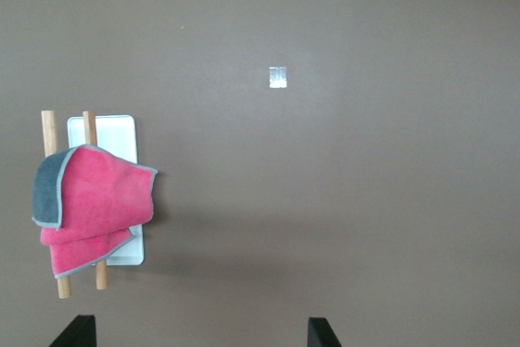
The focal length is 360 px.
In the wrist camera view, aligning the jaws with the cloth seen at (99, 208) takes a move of 151mm to the left and 11mm up.
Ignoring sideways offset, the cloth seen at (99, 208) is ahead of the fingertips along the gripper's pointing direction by 293mm.
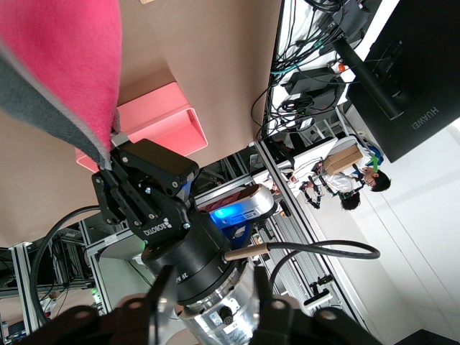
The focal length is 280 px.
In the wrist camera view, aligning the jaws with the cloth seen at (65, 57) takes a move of 115mm to the left and 146mm up.
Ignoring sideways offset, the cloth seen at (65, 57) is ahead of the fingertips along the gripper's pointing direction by 55mm.
